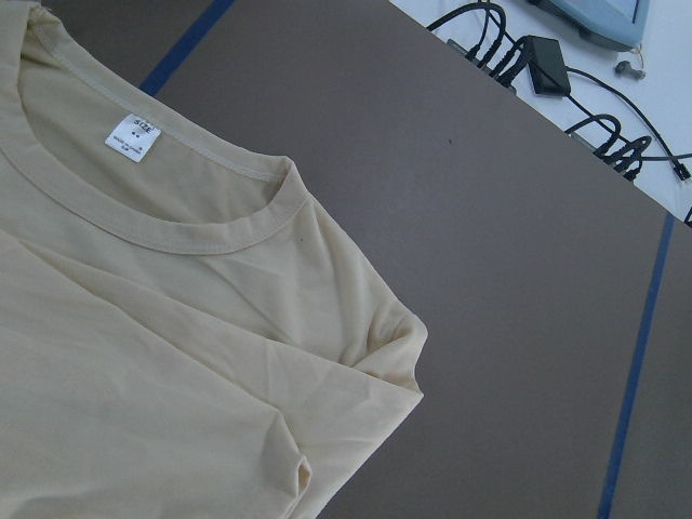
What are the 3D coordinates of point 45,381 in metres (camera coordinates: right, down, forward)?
(-0.146, 0.058, 0.244)

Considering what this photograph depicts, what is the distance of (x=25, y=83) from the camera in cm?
27.6

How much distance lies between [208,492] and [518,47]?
1.763ft

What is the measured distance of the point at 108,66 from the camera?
0.969 ft

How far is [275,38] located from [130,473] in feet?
0.919

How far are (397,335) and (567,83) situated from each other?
44.0cm

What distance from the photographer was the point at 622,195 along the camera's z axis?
1.420 feet

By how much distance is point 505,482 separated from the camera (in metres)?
0.322

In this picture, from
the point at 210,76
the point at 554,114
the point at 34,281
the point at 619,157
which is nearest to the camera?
the point at 34,281

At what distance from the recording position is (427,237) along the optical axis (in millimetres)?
348

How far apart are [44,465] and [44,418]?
0.021 meters

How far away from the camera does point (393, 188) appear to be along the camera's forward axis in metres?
0.348

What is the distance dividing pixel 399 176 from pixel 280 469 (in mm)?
203

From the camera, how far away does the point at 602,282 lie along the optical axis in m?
0.397

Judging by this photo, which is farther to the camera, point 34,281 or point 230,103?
point 230,103

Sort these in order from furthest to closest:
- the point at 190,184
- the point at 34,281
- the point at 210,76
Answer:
the point at 210,76 > the point at 190,184 > the point at 34,281

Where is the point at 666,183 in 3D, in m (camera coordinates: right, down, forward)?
(0.398, -0.099, 0.623)

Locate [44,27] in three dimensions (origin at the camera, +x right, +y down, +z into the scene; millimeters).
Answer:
(-173, -135, 287)

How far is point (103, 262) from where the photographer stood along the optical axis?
26.8 cm

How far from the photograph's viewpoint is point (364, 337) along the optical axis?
1.026 feet

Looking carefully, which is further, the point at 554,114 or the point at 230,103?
the point at 554,114

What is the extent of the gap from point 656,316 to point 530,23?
39.0 cm
